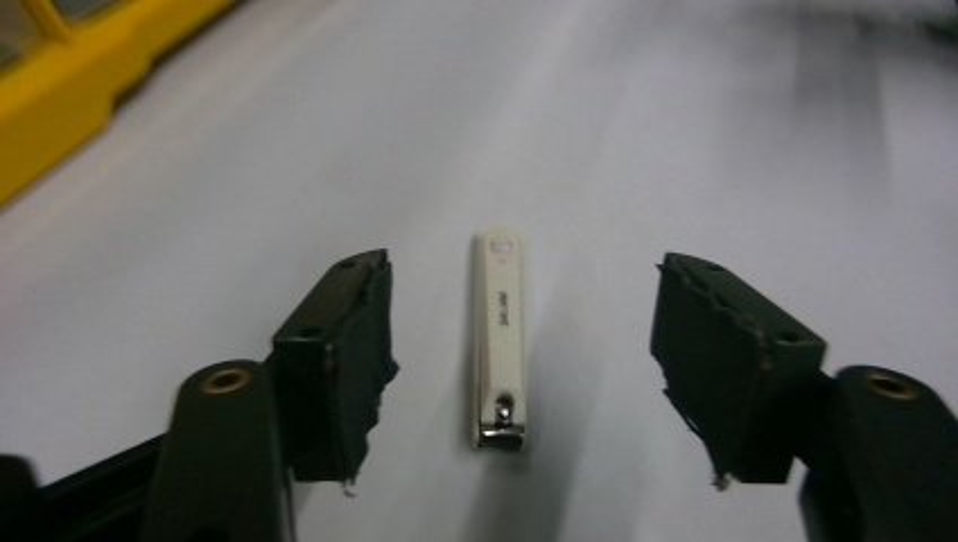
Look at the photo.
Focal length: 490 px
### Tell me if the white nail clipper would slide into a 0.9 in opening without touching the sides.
Yes

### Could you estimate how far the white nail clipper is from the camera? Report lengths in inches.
5.0 in

